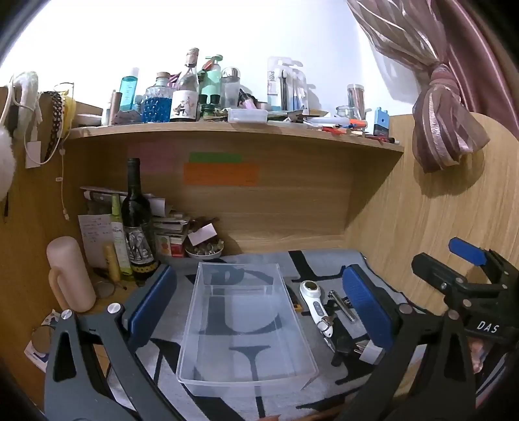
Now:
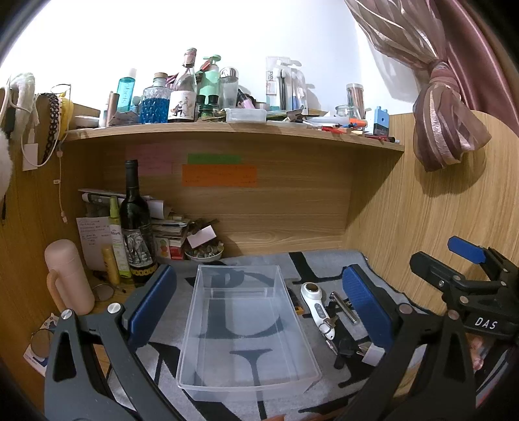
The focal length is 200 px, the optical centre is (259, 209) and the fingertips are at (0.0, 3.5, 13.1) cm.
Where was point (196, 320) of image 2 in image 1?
[196, 316]
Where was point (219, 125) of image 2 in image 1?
[220, 124]
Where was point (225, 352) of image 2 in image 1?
[225, 348]
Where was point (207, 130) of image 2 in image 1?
[208, 129]
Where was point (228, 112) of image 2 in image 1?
[230, 112]
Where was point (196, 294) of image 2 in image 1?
[197, 291]
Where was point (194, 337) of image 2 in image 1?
[194, 334]
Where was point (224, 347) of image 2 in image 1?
[224, 343]
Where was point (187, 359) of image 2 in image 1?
[187, 355]
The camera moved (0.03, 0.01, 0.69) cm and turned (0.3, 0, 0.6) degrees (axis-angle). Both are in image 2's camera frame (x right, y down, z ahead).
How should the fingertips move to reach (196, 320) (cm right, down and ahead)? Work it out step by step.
In image 1: (196, 316)
Lens distortion: too large to triangulate
Depth ≈ 27.2 cm
Right of the camera ≈ -10.2 cm
Down from the camera ≈ 17.8 cm
Offset = (right, down, depth) − fingertips = (-10.2, 17.8, 27.2) − (0.0, 3.5, 13.1) = (-10.2, 14.3, 14.1) cm
Between the fingers? no
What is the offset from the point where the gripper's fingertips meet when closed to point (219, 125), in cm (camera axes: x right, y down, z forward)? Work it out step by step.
In image 1: (220, 124)
Lens distortion: small
Corrected for the turn = (220, 124) rotated by (-0.3, 0, -0.6) degrees = (219, 126)
Shift in y = 126 − 125 = 1 px, too small to triangulate
Depth ≈ 30.1 cm
Right of the camera ≈ -6.7 cm
Down from the camera ≈ -13.8 cm
Offset = (right, down, depth) − fingertips = (-6.7, -13.8, 30.1) − (0.0, 3.5, 13.1) = (-6.7, -17.3, 17.0) cm
Between the fingers? no
